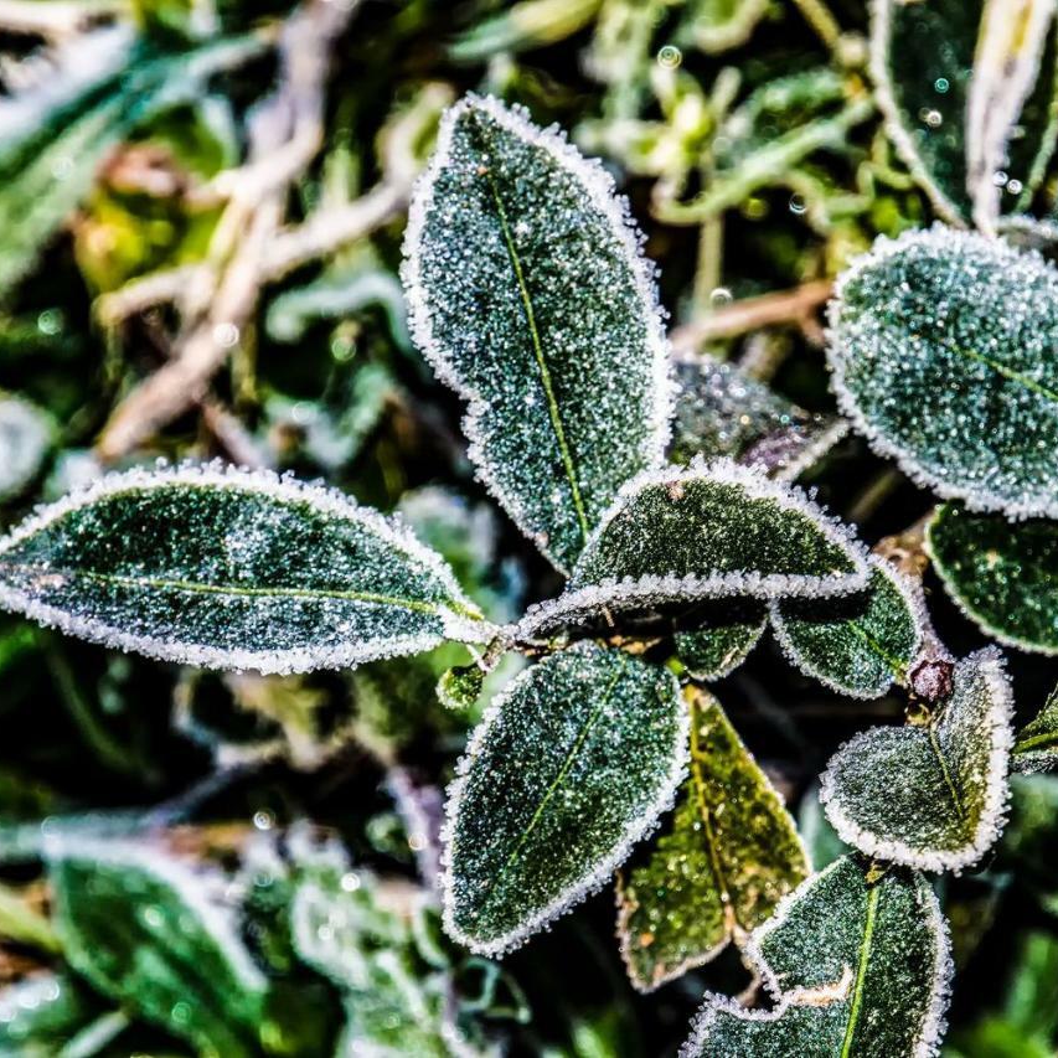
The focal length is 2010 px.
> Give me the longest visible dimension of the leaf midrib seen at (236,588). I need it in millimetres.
37 mm
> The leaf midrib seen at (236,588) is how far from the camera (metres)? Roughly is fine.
0.17 m
